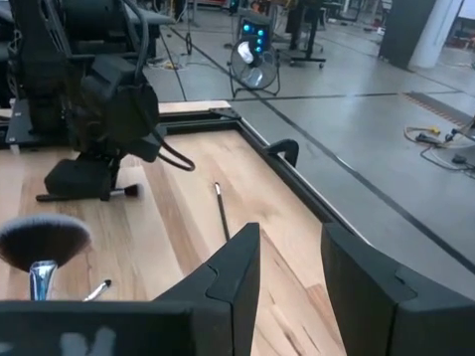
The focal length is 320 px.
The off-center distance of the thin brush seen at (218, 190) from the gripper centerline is 8 cm to the left.
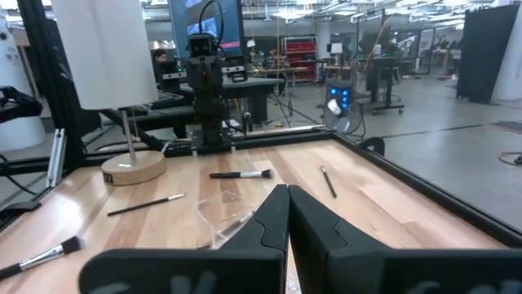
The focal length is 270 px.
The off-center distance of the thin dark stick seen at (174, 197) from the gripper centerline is 18 cm to the left.
